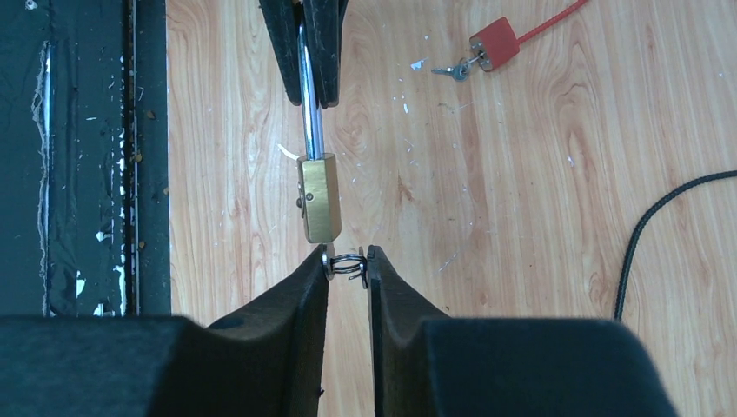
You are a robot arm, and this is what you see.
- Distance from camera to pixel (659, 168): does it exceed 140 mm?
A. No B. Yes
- B. Yes
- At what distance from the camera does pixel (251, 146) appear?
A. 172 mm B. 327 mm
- B. 327 mm
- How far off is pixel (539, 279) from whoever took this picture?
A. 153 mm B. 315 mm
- B. 315 mm
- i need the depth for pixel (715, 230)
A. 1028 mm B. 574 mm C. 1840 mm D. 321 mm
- D. 321 mm
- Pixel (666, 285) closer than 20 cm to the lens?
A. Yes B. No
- B. No
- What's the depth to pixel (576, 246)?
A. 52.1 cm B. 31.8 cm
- B. 31.8 cm
